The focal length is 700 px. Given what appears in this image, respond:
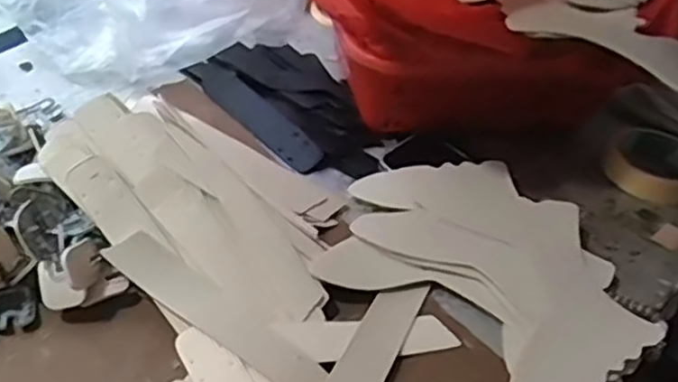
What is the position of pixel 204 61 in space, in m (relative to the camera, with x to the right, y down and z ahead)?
(-0.141, -0.135, 0.728)

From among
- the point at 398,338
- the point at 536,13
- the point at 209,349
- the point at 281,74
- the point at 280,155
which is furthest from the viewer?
the point at 281,74

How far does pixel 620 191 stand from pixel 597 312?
0.620ft

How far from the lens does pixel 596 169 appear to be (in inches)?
27.17

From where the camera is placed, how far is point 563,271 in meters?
0.56

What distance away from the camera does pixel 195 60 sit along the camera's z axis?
2.348ft

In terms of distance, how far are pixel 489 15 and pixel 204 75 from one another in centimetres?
30.8

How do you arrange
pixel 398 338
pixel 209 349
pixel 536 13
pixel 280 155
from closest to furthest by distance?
pixel 209 349
pixel 398 338
pixel 536 13
pixel 280 155

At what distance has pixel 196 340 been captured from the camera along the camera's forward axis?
17.76 inches

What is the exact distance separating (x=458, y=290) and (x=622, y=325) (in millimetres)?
120

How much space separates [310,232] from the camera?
53.8cm

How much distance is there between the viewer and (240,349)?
17.61 inches

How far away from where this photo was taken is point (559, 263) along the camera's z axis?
561mm

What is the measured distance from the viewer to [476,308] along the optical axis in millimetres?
535

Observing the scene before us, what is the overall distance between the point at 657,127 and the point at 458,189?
0.918ft

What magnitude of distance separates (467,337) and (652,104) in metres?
0.40

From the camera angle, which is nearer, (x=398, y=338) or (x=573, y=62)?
(x=398, y=338)

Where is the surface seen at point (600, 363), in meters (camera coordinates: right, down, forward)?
(0.184, 0.122, 0.497)

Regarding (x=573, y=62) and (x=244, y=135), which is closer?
(x=573, y=62)

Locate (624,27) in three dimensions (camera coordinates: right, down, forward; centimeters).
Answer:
(23.3, -13.3, 58.8)

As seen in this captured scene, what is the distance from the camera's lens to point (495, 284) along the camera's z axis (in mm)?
545

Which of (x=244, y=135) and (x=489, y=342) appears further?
(x=244, y=135)

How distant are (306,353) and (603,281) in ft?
0.83
